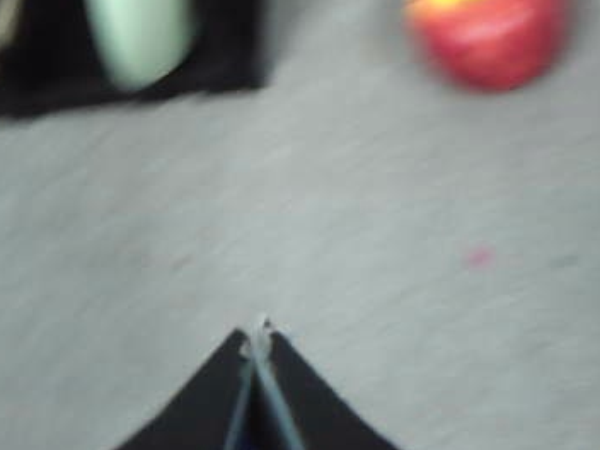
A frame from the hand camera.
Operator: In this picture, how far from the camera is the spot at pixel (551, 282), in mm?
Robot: Approximately 358 millimetres.
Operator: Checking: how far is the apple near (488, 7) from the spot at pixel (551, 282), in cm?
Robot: Approximately 12.9 centimetres.
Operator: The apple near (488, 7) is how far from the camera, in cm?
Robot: Approximately 35.6 centimetres.
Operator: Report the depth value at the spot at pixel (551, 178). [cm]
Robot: Approximately 37.8 centimetres.
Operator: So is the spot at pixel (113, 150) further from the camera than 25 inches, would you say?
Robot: No.
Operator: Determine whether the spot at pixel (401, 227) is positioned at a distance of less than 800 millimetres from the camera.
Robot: Yes.
